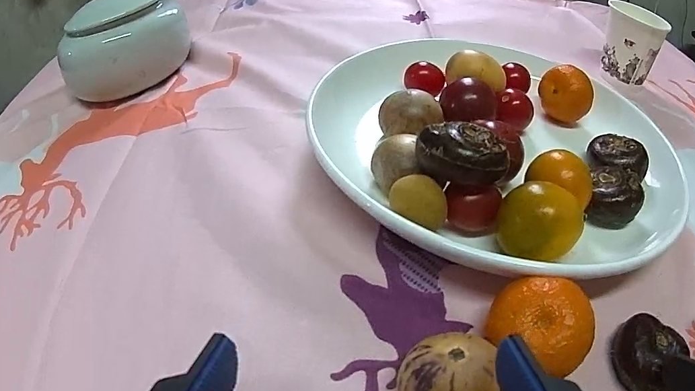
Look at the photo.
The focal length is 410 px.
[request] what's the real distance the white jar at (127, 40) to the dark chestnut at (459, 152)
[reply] 0.297 m
